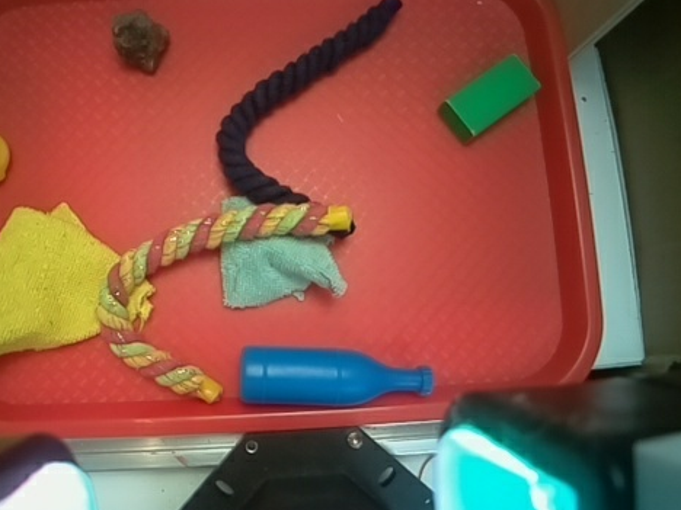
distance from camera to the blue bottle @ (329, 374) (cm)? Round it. 27
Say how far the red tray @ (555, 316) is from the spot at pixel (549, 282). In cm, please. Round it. 2
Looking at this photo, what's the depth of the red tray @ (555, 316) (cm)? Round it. 32
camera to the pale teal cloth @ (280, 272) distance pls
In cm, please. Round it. 30
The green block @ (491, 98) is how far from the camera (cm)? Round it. 33
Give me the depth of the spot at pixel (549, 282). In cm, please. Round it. 33
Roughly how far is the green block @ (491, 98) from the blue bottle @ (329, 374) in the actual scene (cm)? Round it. 21
